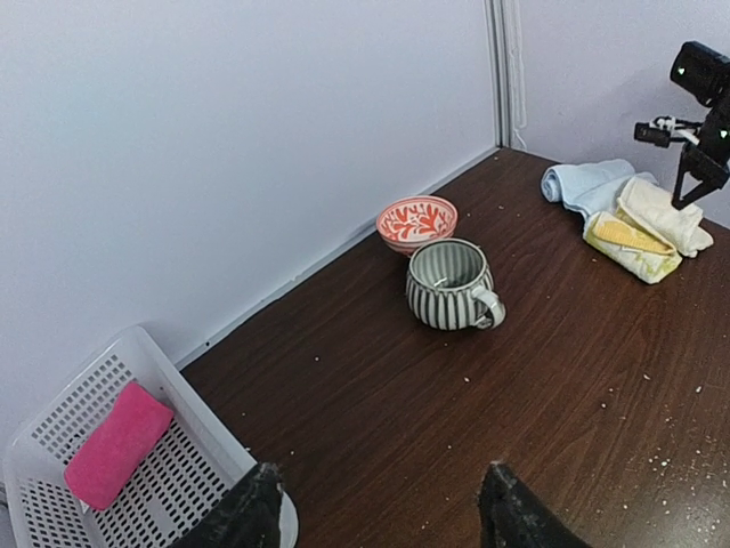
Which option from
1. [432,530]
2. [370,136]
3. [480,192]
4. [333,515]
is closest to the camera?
[432,530]

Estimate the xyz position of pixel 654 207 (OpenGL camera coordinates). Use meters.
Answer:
(0.415, 0.116, -0.459)

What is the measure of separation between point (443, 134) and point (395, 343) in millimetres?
435

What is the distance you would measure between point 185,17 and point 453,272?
1.463 ft

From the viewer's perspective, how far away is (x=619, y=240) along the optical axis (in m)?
0.446

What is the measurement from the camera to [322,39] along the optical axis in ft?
1.471

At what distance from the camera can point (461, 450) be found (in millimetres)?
339

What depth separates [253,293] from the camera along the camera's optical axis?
0.549 meters

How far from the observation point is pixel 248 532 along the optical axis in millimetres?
69

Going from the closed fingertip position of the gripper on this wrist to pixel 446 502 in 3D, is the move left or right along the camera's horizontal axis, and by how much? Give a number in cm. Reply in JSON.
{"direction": "right", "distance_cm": 6.4}

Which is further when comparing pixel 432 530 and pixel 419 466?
pixel 419 466

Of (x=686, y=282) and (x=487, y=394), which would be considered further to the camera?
(x=686, y=282)

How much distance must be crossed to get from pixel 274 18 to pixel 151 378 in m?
0.481

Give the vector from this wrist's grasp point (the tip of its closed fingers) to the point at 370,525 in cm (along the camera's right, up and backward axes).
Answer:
(-0.5, -16.4, -20.8)

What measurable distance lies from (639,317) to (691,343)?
3.04 inches

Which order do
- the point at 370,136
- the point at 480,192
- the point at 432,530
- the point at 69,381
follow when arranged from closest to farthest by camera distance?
the point at 432,530 < the point at 69,381 < the point at 370,136 < the point at 480,192

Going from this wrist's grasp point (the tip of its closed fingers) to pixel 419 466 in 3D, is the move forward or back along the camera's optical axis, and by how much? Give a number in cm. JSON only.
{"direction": "forward", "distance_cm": 24.3}

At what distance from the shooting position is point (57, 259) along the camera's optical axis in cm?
33.9

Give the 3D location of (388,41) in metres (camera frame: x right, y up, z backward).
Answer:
(0.022, 0.379, -0.516)

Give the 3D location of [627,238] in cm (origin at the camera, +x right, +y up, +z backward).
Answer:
(34.3, 6.4, -44.0)

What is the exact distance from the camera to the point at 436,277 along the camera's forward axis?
1.532ft

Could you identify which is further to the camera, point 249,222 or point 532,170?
point 532,170

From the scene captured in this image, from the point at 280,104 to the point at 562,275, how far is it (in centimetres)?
43.8

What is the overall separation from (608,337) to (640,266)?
0.123m

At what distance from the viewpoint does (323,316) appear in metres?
0.505

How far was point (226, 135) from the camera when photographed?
427mm

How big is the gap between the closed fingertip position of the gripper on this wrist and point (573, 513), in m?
0.287
